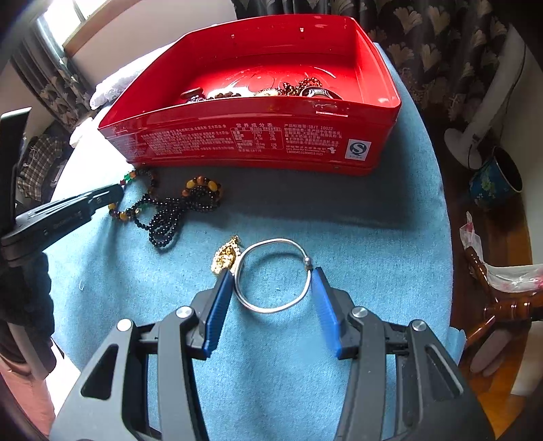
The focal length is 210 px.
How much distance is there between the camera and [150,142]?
0.141m

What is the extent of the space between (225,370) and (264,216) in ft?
0.360

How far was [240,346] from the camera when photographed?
0.375 feet

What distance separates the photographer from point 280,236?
0.138m

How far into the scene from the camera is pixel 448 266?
0.362 ft

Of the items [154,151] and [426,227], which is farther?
[154,151]

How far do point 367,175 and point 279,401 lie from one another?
0.171 metres

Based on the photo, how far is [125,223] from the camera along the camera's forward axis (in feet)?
0.532

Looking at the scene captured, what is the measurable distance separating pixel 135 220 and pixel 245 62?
0.258 metres

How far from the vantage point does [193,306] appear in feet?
0.262

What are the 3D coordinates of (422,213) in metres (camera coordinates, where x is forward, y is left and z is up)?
(0.127, -0.113, 0.007)

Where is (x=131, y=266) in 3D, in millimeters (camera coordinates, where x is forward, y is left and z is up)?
(145, 120, -37)

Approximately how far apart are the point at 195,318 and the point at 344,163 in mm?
129

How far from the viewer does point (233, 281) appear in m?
0.123

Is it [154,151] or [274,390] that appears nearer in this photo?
[274,390]

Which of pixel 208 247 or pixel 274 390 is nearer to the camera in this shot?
pixel 274 390

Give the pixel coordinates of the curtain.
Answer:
[424, 30]

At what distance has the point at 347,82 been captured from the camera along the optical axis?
191 mm
